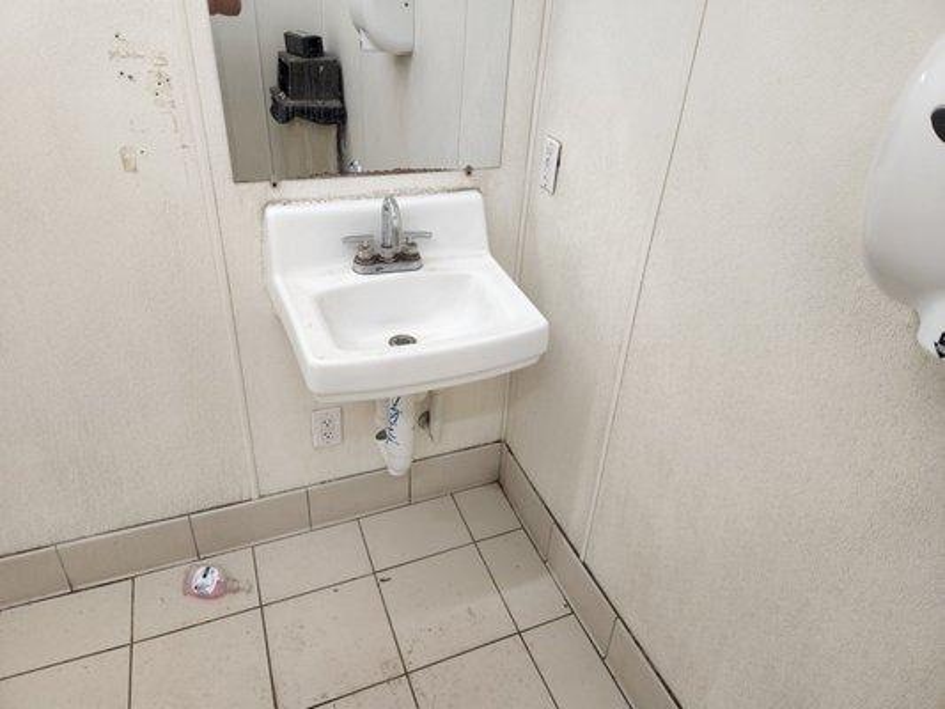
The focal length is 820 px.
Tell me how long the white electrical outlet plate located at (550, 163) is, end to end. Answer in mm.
112
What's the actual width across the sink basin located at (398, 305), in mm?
557
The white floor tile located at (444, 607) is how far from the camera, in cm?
185
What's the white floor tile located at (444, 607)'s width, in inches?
10
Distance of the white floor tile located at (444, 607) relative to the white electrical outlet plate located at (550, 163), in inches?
39
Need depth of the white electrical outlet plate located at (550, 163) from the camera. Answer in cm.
166
